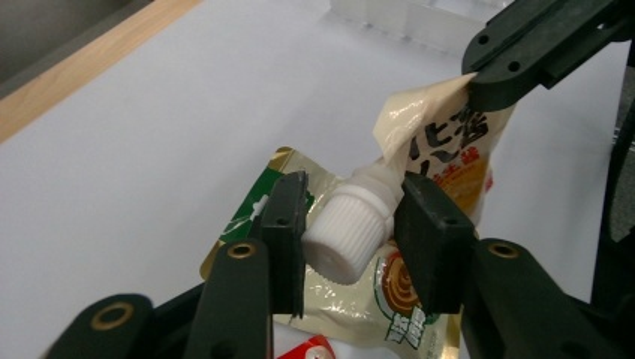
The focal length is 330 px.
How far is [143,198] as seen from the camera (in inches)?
10.81

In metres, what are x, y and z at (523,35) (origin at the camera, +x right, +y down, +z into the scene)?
(0.070, -0.049, 0.109)

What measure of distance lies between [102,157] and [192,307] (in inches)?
11.37

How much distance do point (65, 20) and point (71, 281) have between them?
171.7 cm

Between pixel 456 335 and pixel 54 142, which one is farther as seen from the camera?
pixel 54 142

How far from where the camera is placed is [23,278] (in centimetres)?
23.9

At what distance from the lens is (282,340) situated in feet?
0.715

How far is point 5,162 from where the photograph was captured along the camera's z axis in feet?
0.961

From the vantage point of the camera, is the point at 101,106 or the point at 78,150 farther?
the point at 101,106

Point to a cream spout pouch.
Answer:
(441, 150)

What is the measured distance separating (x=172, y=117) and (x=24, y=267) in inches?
6.65

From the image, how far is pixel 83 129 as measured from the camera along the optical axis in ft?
1.028

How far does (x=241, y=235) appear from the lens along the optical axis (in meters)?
0.230

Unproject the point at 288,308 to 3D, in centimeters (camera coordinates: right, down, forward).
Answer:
(-0.7, 3.2, 8.0)

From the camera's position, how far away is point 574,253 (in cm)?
24.9

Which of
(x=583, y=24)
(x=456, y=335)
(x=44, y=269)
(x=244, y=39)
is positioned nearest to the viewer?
(x=583, y=24)

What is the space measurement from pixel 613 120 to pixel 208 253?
0.399 meters

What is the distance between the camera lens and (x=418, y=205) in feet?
0.278
